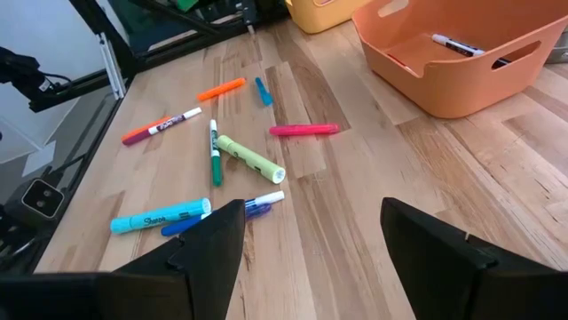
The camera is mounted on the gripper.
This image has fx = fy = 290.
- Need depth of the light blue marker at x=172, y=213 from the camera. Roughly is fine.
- 31cm
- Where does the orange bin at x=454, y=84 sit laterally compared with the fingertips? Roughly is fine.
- right 14cm
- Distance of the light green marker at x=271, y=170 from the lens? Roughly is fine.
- 31cm
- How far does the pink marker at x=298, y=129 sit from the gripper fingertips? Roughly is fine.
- 26cm
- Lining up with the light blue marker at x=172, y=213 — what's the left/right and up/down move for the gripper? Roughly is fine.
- left 14cm, down 11cm
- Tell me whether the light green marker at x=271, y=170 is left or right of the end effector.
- left
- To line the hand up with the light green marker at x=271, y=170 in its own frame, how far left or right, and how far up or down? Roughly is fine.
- left 3cm, down 6cm
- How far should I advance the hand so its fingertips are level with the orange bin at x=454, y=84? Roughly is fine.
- 17cm
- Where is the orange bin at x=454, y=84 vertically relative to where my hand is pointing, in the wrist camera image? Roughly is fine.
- up 3cm
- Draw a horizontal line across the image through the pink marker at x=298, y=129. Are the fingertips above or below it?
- below
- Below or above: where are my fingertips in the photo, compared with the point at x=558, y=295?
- above
